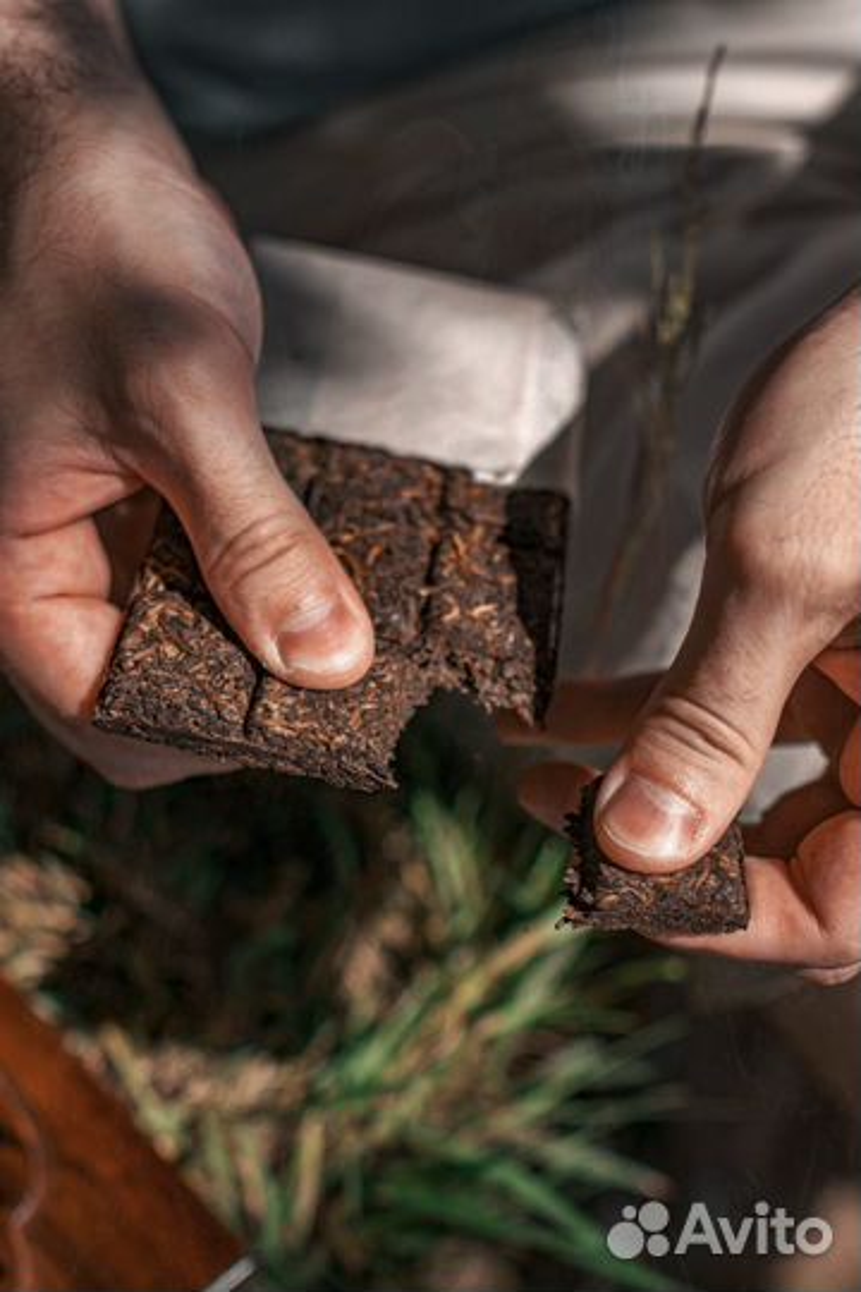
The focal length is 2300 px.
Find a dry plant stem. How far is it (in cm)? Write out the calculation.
Position in the image: (663, 362)
Endpoints: (596, 668), (721, 46)
Size in pixels = √((721 − 596)² + (668 − 46)²) = 634 px
Real size ≈ 13.9 cm
Distance from the camera = focal length × real size / size in pixels = 2300 × 13.9 / 634 = 50.4 cm
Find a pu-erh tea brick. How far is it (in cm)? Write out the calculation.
Position in the image: (414, 596)
Endpoints: (94, 716), (563, 544)
Size in pixels = √((563 − 94)² + (716 − 544)²) = 500 px
Real size ≈ 9.6 cm
Distance from the camera = focal length × real size / size in pixels = 2300 × 9.6 / 500 = 44.2 cm
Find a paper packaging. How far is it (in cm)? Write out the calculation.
Position in the image: (419, 364)
Endpoints: (266, 309), (575, 419)
Size in pixels = √((575 − 266)² + (419 − 309)²) = 328 px
Real size ≈ 7.4 cm
Distance from the camera = focal length × real size / size in pixels = 2300 × 7.4 / 328 = 51.9 cm
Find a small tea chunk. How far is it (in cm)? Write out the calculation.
Position in the image: (654, 893)
Endpoints: (568, 872), (747, 903)
Size in pixels = √((747 − 568)² + (903 − 872)²) = 182 px
Real size ≈ 3.2 cm
Distance from the camera = focal length × real size / size in pixels = 2300 × 3.2 / 182 = 40.4 cm
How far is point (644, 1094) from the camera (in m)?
0.602
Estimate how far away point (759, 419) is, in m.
0.418
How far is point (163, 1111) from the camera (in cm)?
62.4
